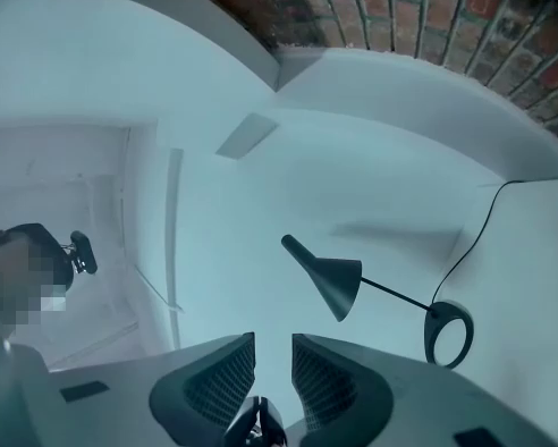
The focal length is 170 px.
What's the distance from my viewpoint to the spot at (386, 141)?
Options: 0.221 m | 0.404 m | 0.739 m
0.404 m
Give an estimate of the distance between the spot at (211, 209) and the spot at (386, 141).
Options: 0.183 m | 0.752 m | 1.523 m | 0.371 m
0.752 m
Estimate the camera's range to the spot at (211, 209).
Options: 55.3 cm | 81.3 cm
81.3 cm
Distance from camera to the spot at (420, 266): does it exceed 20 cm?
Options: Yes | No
Yes
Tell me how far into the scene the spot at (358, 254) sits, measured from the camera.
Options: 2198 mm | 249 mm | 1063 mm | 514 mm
514 mm
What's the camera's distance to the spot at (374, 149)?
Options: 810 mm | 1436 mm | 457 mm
457 mm
